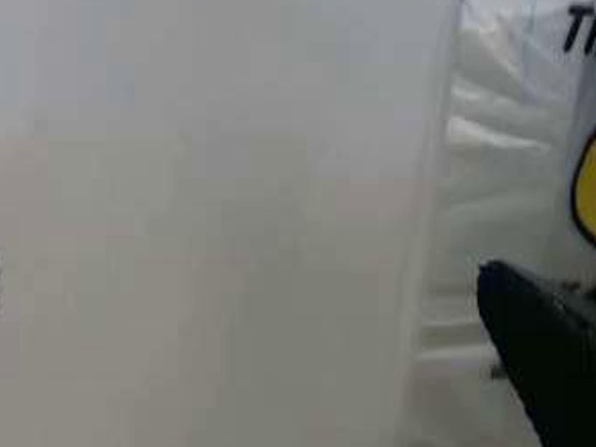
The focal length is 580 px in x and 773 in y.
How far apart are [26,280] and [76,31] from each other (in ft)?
0.515

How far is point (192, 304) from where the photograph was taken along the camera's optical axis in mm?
469

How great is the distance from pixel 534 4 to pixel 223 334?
0.949 ft

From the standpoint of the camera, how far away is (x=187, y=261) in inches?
18.20

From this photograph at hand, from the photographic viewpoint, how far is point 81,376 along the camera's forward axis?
1.532ft

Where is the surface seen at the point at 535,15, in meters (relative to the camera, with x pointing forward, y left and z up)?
(0.446, -0.161, 0.108)

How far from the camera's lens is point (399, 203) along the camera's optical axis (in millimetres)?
478

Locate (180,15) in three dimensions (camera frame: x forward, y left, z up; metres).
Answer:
(0.431, 0.088, 0.116)

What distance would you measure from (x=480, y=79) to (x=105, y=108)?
0.904 ft

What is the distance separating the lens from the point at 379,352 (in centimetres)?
49.6

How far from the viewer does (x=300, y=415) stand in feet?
1.631

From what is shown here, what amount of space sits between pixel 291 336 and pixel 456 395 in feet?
0.449

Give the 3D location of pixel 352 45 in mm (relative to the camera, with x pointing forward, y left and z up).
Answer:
(453, -38, 99)

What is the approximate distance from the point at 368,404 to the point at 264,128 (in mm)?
196

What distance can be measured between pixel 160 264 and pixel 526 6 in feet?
0.986

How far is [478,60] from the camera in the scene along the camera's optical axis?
447 millimetres

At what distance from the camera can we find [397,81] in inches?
18.19

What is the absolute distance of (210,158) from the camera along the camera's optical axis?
452 mm
